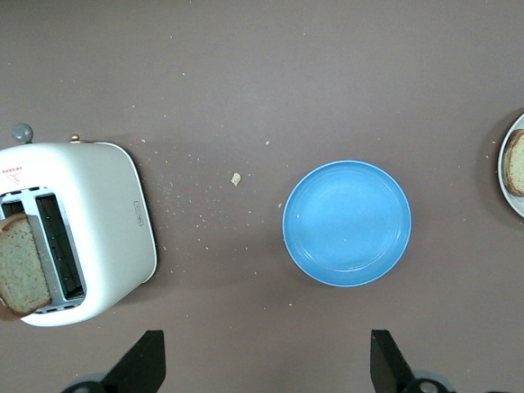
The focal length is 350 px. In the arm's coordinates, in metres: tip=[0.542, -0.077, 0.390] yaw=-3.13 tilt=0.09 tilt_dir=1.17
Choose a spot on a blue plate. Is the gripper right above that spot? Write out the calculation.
Blue plate: at (347, 223)
Spot straight below the gripper: (293, 202)
Gap right in the picture ≈ 0.085 m
Gap up in the picture ≈ -0.035 m
Picture right, in the arm's axes = (cos(yaw), sin(yaw)) = (cos(-3.13), sin(-3.13)) = (-1.000, -0.012)
Picture up, in the arm's axes = (-sin(yaw), cos(yaw)) = (0.012, -1.000)
Move = gap right × picture right + gap up × picture up = 0.085 × (-1.000, -0.012) + (-0.035) × (0.012, -1.000) = (-0.085, 0.034) m
Target = tip + move = (0.542, -0.077) + (-0.085, 0.034) = (0.457, -0.043) m
Length of the move = √((-0.085)² + 0.034²) = 0.092 m
Lined up (within 0.02 m)? 0.092 ≥ 0.02, so no
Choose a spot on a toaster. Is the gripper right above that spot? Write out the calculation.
Toaster: at (76, 187)
Spot straight below the gripper: (293, 202)
Gap right in the picture ≈ -0.244 m
Gap up in the picture ≈ 0.045 m
Picture right, in the arm's axes = (cos(yaw), sin(yaw)) = (cos(-3.13), sin(-3.13)) = (-1.000, -0.012)
Picture up, in the arm's axes = (-sin(yaw), cos(yaw)) = (0.012, -1.000)
Move = gap right × picture right + gap up × picture up = -0.244 × (-1.000, -0.012) + 0.045 × (0.012, -1.000) = (0.245, -0.042) m
Target = tip + move = (0.542, -0.077) + (0.245, -0.042) = (0.787, -0.119) m
Length of the move = √(0.245² + (-0.042)²) = 0.249 m
Lined up (within 0.02 m)? 0.249 ≥ 0.02, so no
